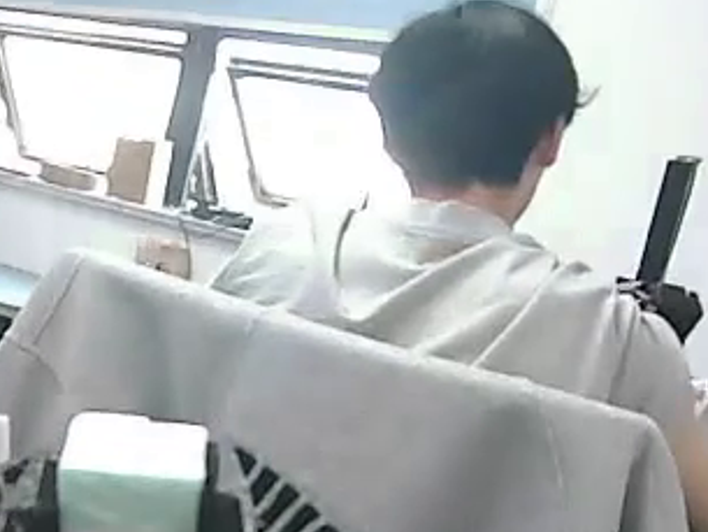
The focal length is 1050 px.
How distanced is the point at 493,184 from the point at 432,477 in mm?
399

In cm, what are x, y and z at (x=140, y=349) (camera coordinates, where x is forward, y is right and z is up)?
(73.5, -15.1, -6.0)

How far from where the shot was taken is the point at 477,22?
0.993 meters

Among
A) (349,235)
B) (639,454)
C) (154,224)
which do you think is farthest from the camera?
(154,224)

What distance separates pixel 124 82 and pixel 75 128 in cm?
19.7

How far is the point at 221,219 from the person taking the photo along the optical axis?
240.8 cm

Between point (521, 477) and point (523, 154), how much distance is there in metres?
0.418

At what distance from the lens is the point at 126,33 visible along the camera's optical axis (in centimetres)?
277.3

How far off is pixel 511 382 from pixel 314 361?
0.407 feet

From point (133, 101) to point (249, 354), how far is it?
2.145 metres

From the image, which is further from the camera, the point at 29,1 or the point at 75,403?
the point at 29,1

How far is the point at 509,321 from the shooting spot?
2.723ft

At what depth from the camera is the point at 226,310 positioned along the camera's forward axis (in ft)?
2.354

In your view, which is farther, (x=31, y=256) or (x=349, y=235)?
(x=31, y=256)

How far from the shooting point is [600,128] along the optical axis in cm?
209.0

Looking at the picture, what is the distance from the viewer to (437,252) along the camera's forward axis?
93.1 centimetres

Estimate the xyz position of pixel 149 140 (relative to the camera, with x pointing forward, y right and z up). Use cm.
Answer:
(262.1, -51.2, 31.8)

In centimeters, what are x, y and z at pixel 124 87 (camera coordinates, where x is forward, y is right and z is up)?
(275.5, -60.7, 47.8)

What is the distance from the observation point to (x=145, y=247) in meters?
2.427

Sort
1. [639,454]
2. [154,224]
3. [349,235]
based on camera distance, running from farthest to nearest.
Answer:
[154,224] → [349,235] → [639,454]

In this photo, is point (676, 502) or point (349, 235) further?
point (349, 235)

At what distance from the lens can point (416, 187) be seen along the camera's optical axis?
100.9 cm

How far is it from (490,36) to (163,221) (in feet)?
5.268
